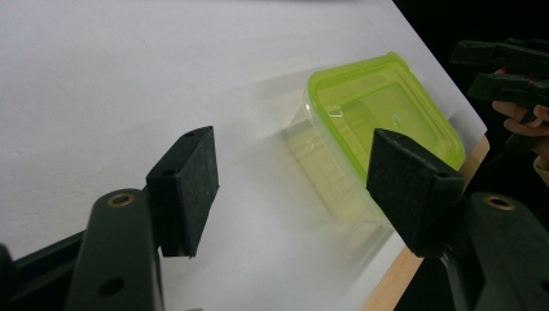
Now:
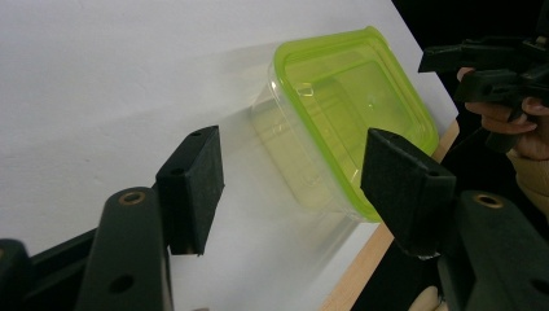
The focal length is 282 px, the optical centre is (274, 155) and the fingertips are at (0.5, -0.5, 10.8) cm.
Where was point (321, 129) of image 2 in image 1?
[351, 146]
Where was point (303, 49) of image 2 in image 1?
[333, 76]
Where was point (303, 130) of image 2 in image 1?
[336, 146]
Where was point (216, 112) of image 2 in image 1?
[255, 134]
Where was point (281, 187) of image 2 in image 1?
[315, 200]
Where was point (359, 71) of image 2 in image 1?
[383, 93]
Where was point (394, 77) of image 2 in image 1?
[416, 96]
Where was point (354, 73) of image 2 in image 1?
[378, 95]
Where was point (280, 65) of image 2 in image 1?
[313, 90]
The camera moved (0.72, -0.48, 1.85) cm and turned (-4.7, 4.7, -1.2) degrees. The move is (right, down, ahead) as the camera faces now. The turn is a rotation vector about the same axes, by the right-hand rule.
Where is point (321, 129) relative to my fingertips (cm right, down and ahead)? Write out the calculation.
Match in image 1: (351, 146)
Lens distortion: small
With the camera's turn undone = (351, 146) rotated by (4.7, -4.7, 1.2) degrees = (327, 124)
Shift in x = 327 - 321 = 6 px, too small to triangulate
Depth by eye ≈ 15.5 cm
Right of the camera = (x - centre x) × depth / focal length = (321 - 274) × 15.5 / 282 = 2.6 cm
Down from the camera = (y - centre y) × depth / focal length = (129 - 155) × 15.5 / 282 = -1.4 cm
Offset = (right, down, depth) - fingertips = (2.6, -1.4, 15.5) - (0.5, -0.5, 10.8) = (2.1, -0.9, 4.7) cm
Between the fingers? no
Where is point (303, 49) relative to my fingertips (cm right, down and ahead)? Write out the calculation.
Match in image 1: (333, 76)
Lens distortion: small
With the camera's turn undone = (333, 76) rotated by (4.7, -4.7, 1.2) degrees = (312, 53)
Shift in x = 312 - 303 = 9 px, too small to triangulate
Depth by eye ≈ 16.1 cm
Right of the camera = (x - centre x) × depth / focal length = (303 - 274) × 16.1 / 282 = 1.7 cm
Down from the camera = (y - centre y) × depth / focal length = (49 - 155) × 16.1 / 282 = -6.1 cm
Offset = (right, down, depth) - fingertips = (1.7, -6.1, 16.1) - (0.5, -0.5, 10.8) = (1.2, -5.6, 5.3) cm
Between the fingers? no
